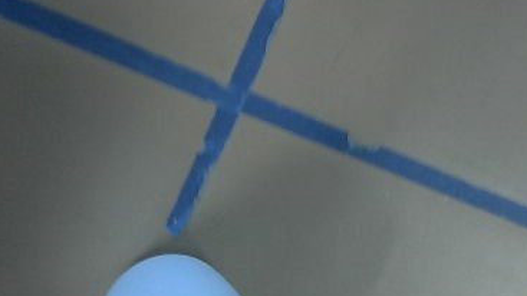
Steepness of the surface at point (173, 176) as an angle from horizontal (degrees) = 0
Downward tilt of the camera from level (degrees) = 72
